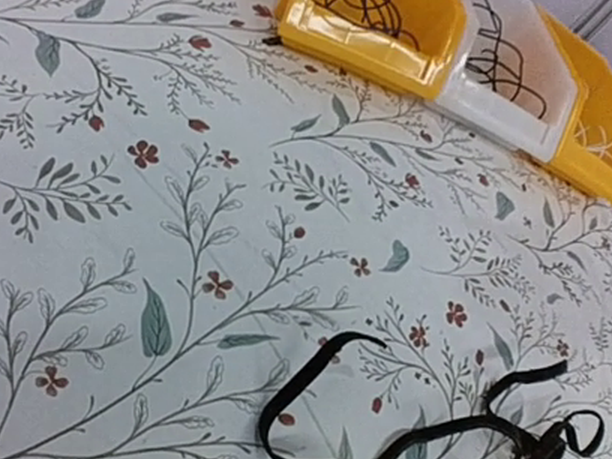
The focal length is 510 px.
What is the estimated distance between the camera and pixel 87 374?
0.186 metres

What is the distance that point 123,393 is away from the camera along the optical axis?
0.189 meters

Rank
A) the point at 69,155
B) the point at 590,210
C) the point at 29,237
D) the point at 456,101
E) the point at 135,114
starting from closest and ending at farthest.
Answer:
the point at 29,237 < the point at 69,155 < the point at 135,114 < the point at 456,101 < the point at 590,210

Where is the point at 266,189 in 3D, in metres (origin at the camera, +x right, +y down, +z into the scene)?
(-0.021, -0.021, 0.275)

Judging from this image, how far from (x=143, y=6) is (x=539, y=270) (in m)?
0.336

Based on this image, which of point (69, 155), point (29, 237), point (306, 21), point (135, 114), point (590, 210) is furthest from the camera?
point (590, 210)

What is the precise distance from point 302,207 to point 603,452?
27.3cm

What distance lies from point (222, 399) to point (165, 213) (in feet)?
0.304

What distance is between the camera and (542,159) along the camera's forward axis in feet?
1.278

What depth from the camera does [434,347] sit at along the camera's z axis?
0.894ft

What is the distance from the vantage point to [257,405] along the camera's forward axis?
21.2cm

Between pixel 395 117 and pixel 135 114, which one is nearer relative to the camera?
pixel 135 114

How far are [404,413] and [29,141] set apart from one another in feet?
0.761

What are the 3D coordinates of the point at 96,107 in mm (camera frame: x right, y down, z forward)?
(-111, -67, 253)

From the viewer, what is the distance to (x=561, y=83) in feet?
1.248

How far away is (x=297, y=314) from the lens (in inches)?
9.62

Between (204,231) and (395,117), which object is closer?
(204,231)

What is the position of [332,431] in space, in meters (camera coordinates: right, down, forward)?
(0.013, 0.092, 0.221)

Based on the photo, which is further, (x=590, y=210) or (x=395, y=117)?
(x=590, y=210)

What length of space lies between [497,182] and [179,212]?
25.7 cm

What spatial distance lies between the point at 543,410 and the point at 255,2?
352 millimetres

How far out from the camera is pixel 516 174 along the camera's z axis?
40.6 cm

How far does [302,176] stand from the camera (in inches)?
11.50
